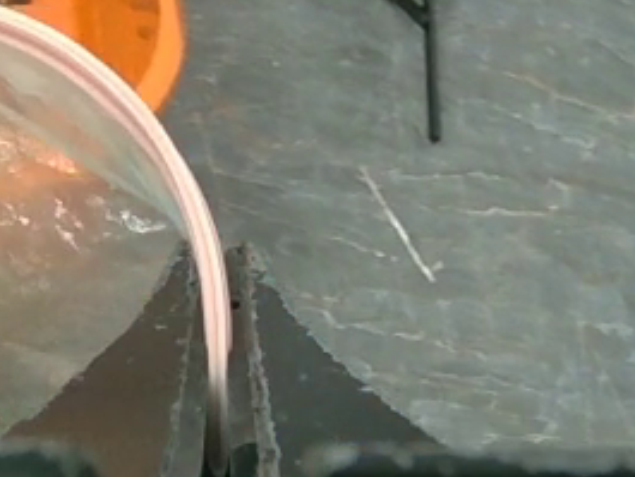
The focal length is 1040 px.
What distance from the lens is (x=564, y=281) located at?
526mm

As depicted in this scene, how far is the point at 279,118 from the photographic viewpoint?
533mm

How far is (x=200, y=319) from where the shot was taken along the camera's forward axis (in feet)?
0.360

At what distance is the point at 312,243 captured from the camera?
0.499m

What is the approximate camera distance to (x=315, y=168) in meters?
0.522

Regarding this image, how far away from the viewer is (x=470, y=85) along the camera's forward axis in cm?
57.9

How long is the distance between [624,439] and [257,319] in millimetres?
412

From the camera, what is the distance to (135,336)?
0.105 metres

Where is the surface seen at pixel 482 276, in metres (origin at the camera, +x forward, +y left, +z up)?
(0.514, -0.079, -0.017)

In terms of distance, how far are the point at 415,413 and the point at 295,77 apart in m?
0.189

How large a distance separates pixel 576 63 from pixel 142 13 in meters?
0.332

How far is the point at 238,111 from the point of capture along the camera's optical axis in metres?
0.529

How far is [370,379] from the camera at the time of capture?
471 mm

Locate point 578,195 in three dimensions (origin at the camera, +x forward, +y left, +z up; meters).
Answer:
(0.556, -0.136, 0.024)

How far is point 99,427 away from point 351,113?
47.2cm

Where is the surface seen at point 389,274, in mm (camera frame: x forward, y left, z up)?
(502, -33, -16)
